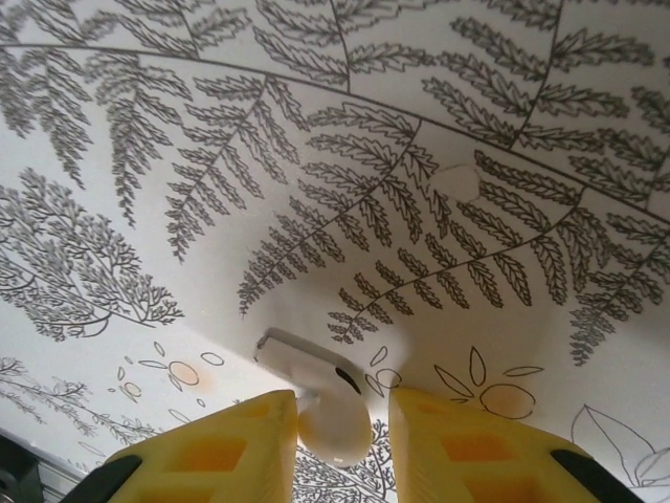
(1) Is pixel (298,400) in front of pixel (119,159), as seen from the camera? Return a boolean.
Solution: False
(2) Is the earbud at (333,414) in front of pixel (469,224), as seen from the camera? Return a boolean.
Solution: False
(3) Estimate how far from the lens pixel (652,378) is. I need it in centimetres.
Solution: 7.0 centimeters
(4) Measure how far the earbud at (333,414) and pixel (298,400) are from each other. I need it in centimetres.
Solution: 1.1 centimeters
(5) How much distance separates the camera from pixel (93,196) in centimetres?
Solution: 8.6 centimeters
